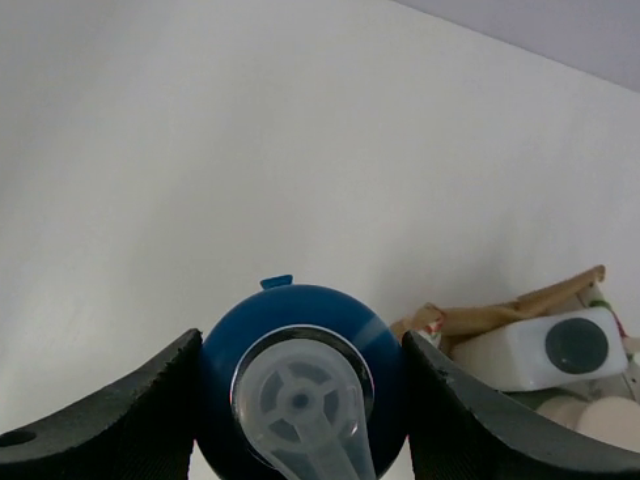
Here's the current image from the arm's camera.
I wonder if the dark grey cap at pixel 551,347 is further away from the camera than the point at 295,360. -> Yes
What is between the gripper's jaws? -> A round blue object with a translucent top is between the black jaws.
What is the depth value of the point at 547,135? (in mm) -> 562
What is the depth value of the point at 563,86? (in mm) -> 580
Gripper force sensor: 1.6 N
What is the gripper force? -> The gripper force sensor reads 1.6 N.
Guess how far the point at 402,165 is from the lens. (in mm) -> 550
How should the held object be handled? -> Keep it upright, grip its sides gently
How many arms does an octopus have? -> An octopus has eight arms.
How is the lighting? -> The lighting is rather dim and soft, with a greyish cast.
